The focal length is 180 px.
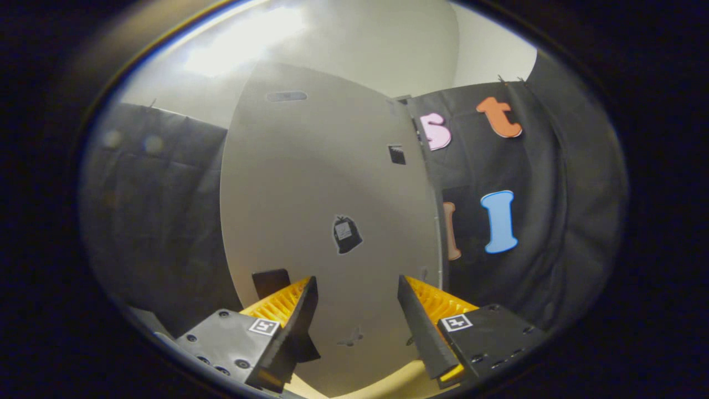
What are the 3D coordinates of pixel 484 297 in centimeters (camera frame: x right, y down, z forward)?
(64.2, 53.7, 64.9)

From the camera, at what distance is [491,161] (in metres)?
0.637

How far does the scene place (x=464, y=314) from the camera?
0.220 ft

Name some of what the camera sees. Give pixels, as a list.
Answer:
- small dark sticker (347,234)
- shoe cabinet door (327,210)

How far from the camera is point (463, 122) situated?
693mm

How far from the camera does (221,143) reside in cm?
75.8

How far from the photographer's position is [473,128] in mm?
666

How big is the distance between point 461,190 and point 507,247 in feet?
1.276

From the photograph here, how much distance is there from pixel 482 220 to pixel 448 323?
809mm

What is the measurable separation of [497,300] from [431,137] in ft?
3.420

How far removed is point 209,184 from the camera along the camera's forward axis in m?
0.681

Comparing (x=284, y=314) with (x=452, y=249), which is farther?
(x=452, y=249)

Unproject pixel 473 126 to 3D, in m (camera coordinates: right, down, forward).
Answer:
(0.549, -0.445, 0.665)

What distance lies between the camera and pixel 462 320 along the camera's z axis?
0.206 ft

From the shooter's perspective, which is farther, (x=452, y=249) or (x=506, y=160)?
(x=452, y=249)

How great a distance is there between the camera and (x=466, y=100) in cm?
65.3

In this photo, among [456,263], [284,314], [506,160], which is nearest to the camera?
[284,314]

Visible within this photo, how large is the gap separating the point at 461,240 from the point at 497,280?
321 millimetres
